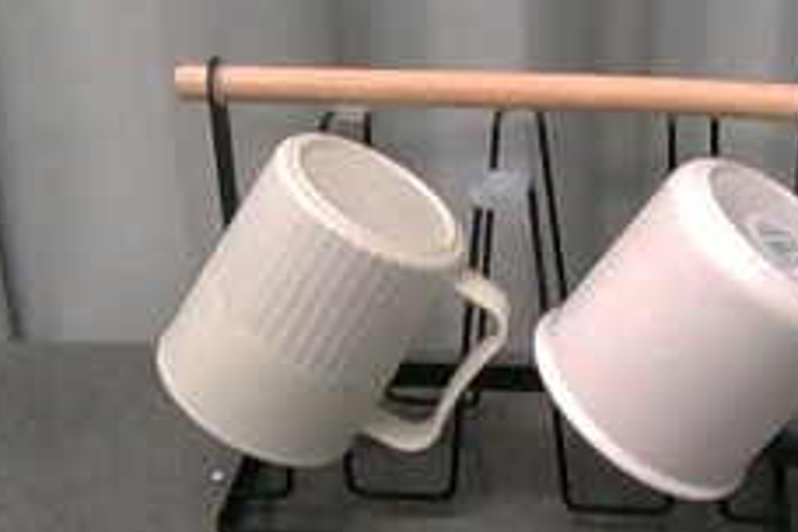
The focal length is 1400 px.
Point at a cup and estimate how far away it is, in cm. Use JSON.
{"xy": [334, 267], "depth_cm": 46.1}
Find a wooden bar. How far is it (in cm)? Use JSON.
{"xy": [365, 89], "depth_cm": 52.1}
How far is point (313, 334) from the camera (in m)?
0.474
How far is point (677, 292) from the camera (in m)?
0.455
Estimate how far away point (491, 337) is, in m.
0.511
